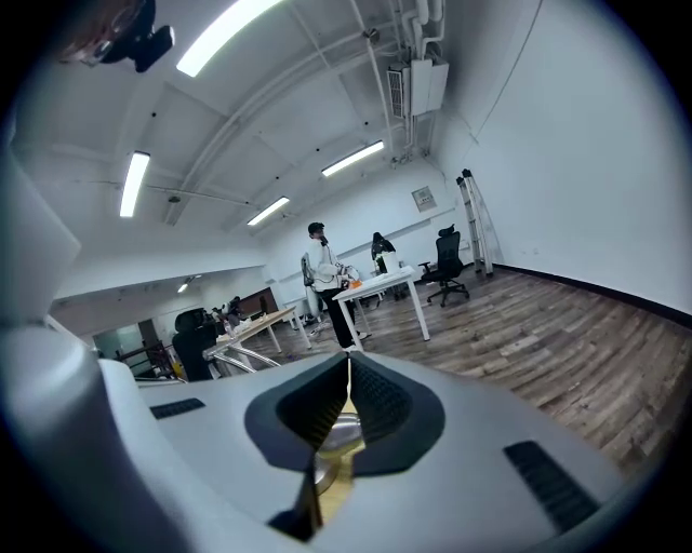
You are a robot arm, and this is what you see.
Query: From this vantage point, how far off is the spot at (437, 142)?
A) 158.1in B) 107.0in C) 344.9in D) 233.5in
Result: B)
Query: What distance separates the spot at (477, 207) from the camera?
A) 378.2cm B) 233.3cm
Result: B)
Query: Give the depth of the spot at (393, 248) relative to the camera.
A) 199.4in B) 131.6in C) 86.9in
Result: B)
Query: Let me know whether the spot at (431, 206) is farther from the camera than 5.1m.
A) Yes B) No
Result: B)
